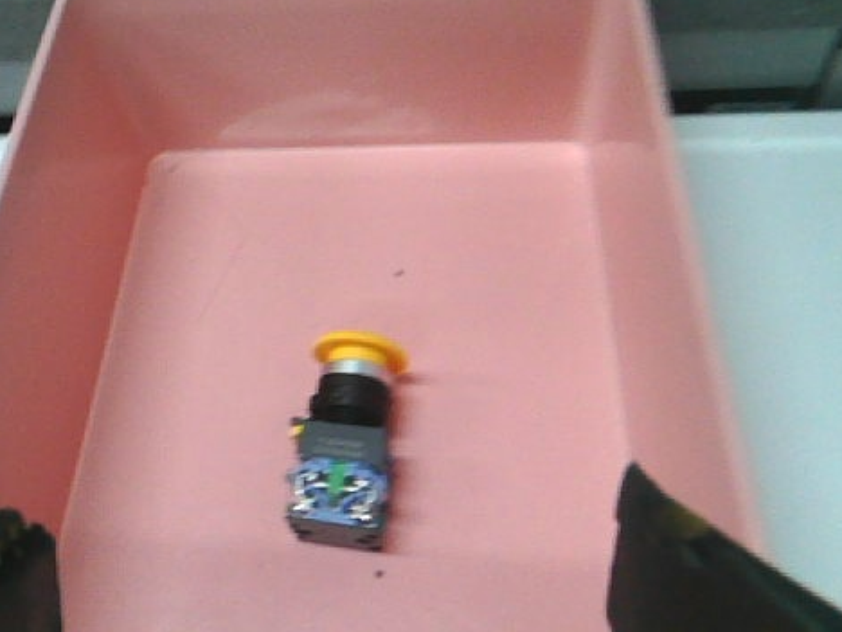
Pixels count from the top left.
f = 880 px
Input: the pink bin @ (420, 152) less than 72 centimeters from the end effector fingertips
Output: Yes.
